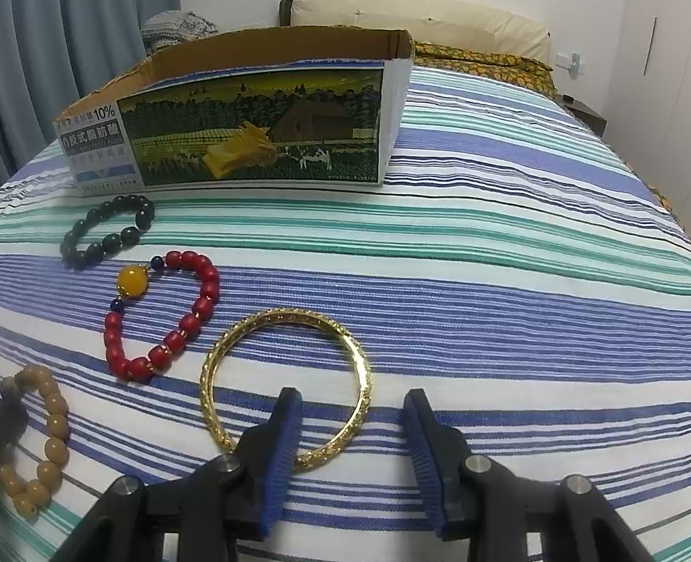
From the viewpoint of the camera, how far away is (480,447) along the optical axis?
106 millimetres

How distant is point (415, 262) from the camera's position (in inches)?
6.77

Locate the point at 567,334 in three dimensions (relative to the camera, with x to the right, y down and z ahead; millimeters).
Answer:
(107, 24, 139)

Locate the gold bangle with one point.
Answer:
[287, 385]

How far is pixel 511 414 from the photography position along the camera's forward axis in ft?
0.374

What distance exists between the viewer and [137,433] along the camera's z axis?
108 mm

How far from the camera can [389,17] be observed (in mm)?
1626

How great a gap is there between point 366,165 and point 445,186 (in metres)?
0.056

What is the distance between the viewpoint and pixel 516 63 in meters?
1.615

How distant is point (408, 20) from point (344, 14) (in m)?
0.385

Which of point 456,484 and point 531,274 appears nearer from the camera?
point 456,484

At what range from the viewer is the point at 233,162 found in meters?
0.218

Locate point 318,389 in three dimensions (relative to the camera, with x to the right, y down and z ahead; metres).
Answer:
(-0.010, 0.041, 0.125)

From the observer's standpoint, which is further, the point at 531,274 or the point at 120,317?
the point at 531,274

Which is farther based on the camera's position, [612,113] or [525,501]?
[612,113]

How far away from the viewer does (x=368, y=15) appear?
1.631 m

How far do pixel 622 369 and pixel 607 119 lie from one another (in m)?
2.817
